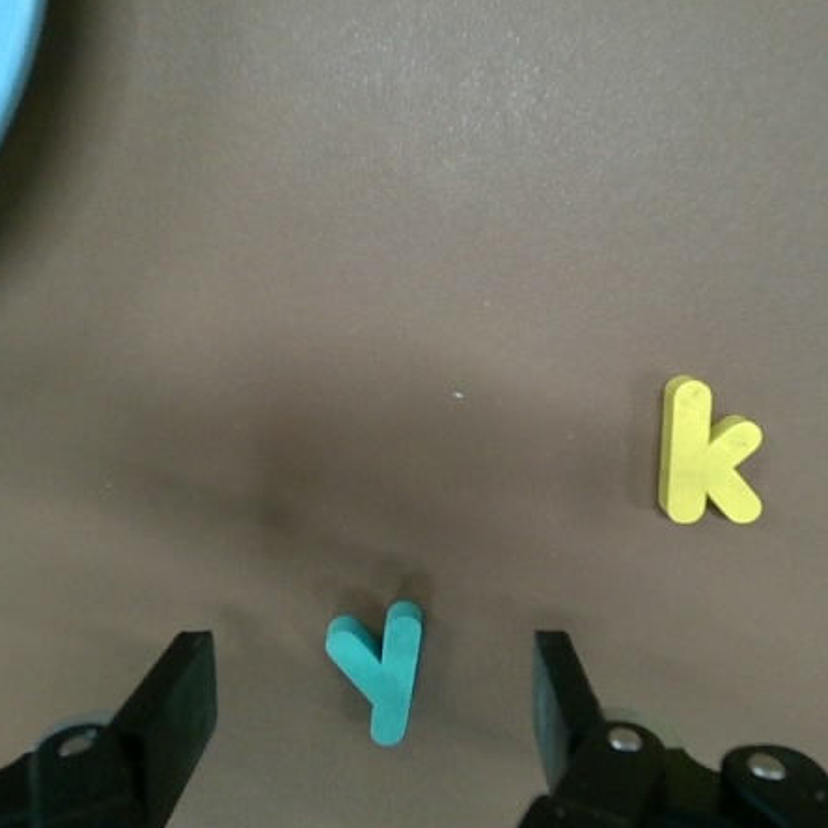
- From the camera's view, which way should the gripper move to get away from the yellow letter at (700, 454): right or left?
Options: right | left
- left
- From the camera's own point of view, is the yellow letter toward its left or right?
Options: right | left
- right
